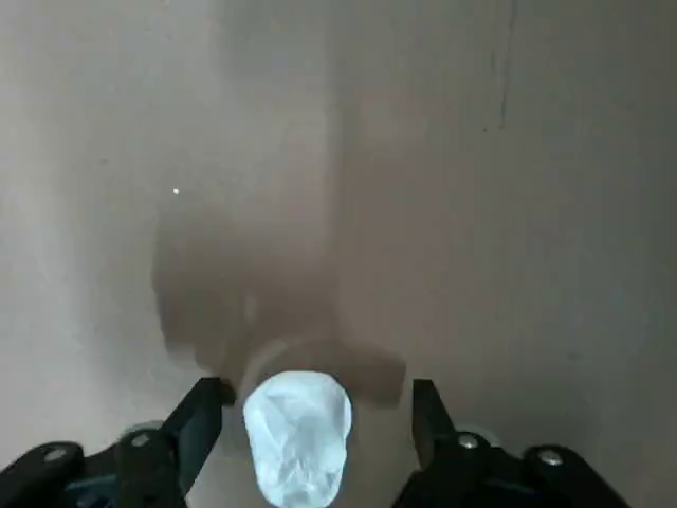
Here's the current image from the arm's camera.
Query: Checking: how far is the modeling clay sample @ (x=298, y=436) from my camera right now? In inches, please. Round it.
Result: 6
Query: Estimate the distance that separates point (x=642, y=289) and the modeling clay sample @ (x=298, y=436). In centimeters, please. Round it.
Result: 13
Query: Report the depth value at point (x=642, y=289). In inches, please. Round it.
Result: 6
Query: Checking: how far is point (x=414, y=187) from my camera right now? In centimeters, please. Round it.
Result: 13
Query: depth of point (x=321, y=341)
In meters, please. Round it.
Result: 0.15
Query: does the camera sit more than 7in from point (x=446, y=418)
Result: No
